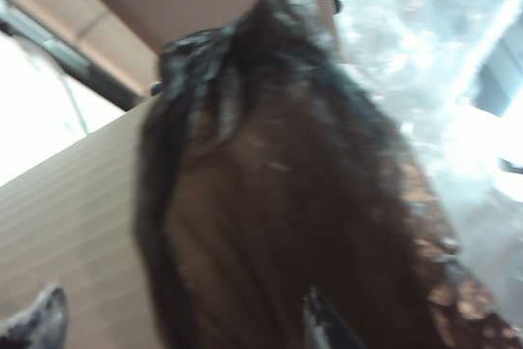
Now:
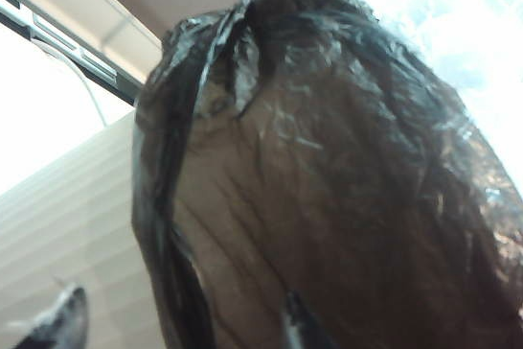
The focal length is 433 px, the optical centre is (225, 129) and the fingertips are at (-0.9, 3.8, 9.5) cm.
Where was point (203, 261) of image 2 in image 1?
[191, 261]
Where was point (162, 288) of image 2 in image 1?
[154, 287]
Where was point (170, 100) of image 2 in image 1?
[168, 131]
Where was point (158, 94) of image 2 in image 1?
[158, 125]
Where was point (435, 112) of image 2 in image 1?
[377, 142]
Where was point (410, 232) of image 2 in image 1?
[353, 237]
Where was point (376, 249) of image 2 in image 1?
[328, 250]
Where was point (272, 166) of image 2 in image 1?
[250, 186]
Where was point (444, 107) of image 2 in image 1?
[385, 138]
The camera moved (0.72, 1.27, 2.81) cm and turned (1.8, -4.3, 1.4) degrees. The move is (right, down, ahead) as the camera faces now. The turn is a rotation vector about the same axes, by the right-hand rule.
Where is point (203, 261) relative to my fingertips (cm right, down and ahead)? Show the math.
Same point in image 1: (191, 261)
Lens distortion: small
Corrected for the turn = (191, 261) rotated by (-1.8, 4.3, -1.4) degrees = (227, 276)
Parallax in x = 227 - 203 = 24 px
Pixels from centre = 227 - 225 = 2 px
Depth = (focal length * move right - pixels from centre * move ahead) / parallax = (433 * 0.72 - 2 * 2.81) / 24 = (311.76 - 5.62) / 24 = 306.14 / 24 = 12.8 cm
Right of the camera = (x - centre x) * depth / focal length = (203 - 225) * 12.8 / 433 = -0.7 cm
Down from the camera = (y - centre y) * depth / focal length = (261 - 129) * 12.8 / 433 = 3.9 cm
Offset = (right, down, depth) - fingertips = (-0.7, 3.9, 12.8) - (-0.9, 3.8, 9.5) = (0.2, 0.1, 3.3) cm
If I closed now, would that point be between the fingertips? no
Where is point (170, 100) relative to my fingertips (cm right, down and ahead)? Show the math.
Same point in image 1: (168, 131)
Lens distortion: small
Corrected for the turn = (168, 131) rotated by (-1.8, 4.3, -1.4) degrees = (201, 146)
Parallax in y = 146 - 100 = 46 px
Pixels from centre = 146 - 129 = 17 px
Depth = (focal length * move down - pixels from centre * move ahead) / parallax = (433 * 1.27 - 17 * 2.81) / 46 = (549.91 - 47.77) / 46 = 502.14 / 46 = 10.9 cm
Right of the camera = (x - centre x) * depth / focal length = (170 - 225) * 10.9 / 433 = -1.4 cm
Down from the camera = (y - centre y) * depth / focal length = (100 - 129) * 10.9 / 433 = -0.7 cm
Offset = (right, down, depth) - fingertips = (-1.4, -0.7, 10.9) - (-0.9, 3.8, 9.5) = (-0.5, -4.5, 1.4) cm
If I closed now, would that point be between the fingertips? no
